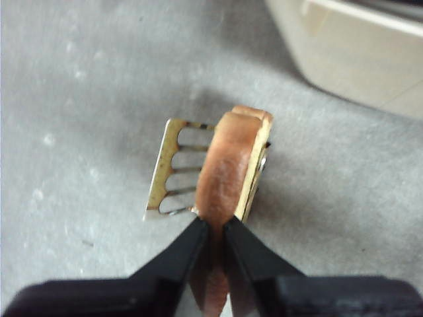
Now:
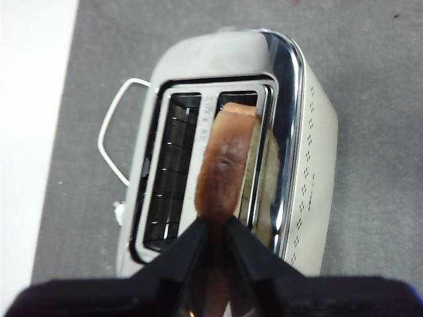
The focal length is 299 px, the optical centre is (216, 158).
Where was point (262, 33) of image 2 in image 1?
out of view
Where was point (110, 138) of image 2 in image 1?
out of view
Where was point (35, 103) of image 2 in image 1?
out of view
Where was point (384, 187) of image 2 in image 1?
out of view
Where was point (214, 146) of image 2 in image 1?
moved
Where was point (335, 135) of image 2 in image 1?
out of view
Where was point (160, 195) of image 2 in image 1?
out of view
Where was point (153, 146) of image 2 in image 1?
out of view
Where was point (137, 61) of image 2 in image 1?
out of view
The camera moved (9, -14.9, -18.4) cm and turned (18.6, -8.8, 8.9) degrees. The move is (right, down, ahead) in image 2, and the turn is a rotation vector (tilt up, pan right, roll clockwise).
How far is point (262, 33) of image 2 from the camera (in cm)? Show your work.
Same point in image 1: out of view, so can't triangulate
Estimated depth ≈ 24.0 cm
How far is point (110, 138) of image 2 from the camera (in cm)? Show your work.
Same point in image 1: out of view, so can't triangulate
Estimated depth ≈ 57.7 cm
